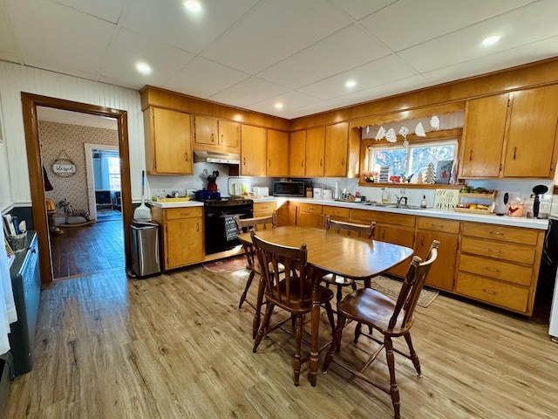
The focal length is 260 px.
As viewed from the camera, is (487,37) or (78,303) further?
(78,303)

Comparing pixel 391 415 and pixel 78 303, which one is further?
pixel 78 303

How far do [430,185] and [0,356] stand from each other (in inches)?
175

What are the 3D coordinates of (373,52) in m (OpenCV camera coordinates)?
(0.87, -1.44, 2.34)

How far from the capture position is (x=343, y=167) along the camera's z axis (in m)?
4.29

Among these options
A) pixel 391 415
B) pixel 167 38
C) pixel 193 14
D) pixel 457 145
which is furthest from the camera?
pixel 457 145

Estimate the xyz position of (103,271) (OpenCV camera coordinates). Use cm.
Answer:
(-244, 87, 355)

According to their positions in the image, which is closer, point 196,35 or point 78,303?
point 196,35

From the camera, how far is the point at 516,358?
77.2 inches

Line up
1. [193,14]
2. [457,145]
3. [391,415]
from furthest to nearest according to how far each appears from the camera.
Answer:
1. [457,145]
2. [193,14]
3. [391,415]

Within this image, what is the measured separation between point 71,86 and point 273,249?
3.35m

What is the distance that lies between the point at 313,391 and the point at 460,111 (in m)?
3.52

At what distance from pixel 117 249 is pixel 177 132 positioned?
253 centimetres

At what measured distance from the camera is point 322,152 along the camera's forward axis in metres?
4.59

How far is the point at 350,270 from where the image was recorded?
5.03ft

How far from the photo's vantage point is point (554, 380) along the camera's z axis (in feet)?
5.76

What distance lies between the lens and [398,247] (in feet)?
6.75

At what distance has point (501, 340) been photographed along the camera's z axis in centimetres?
218

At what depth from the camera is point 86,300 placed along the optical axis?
274 cm

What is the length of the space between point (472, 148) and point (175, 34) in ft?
10.8

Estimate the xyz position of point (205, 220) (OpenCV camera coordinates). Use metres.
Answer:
(-1.07, 0.16, 3.70)

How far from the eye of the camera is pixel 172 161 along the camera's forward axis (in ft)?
11.9

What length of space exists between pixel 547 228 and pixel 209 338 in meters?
3.21
